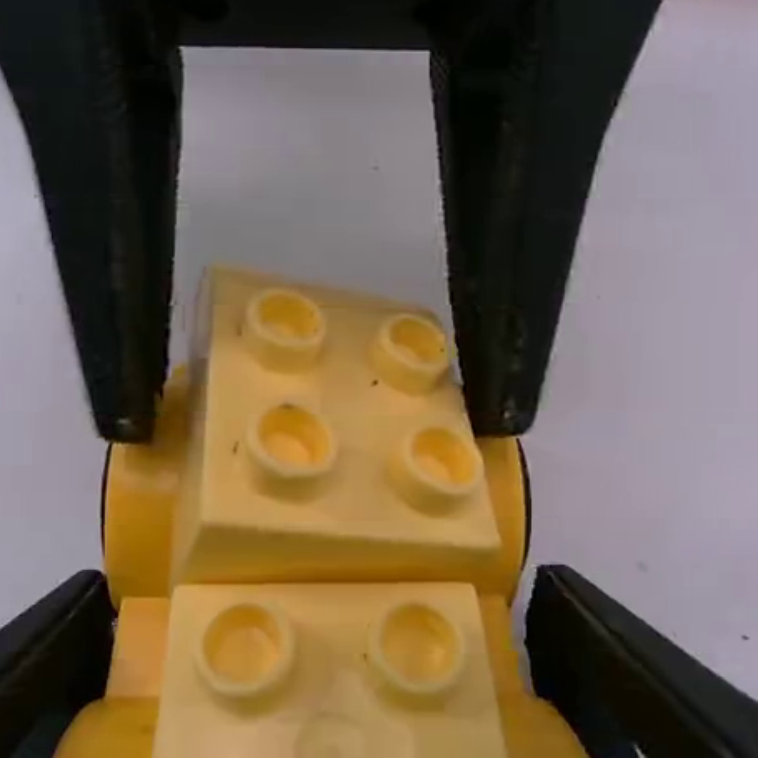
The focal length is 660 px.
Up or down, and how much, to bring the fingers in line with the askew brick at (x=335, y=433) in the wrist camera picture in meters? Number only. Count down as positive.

-0.036

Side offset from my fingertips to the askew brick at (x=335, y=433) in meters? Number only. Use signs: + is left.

-0.001

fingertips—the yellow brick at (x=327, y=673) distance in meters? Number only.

0.033

